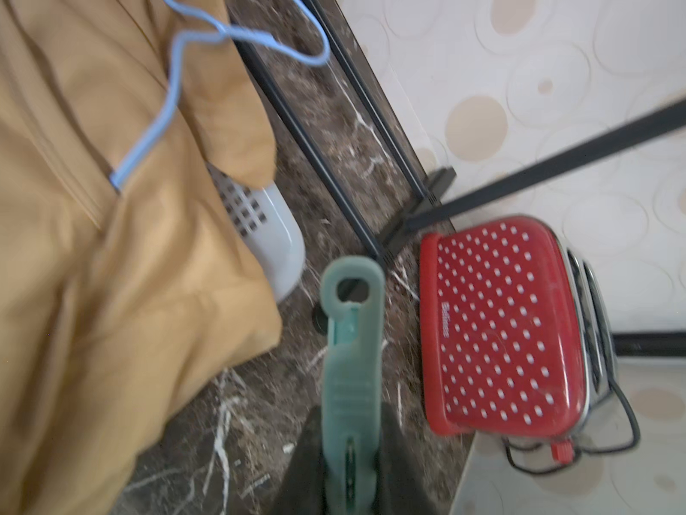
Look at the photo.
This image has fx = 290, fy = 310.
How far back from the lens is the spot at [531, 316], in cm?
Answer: 32 cm
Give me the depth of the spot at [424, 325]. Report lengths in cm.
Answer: 42 cm
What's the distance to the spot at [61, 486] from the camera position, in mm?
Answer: 111 mm
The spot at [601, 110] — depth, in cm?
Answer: 39 cm
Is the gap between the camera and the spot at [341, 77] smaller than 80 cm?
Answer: Yes
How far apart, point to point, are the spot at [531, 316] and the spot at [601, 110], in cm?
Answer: 30 cm
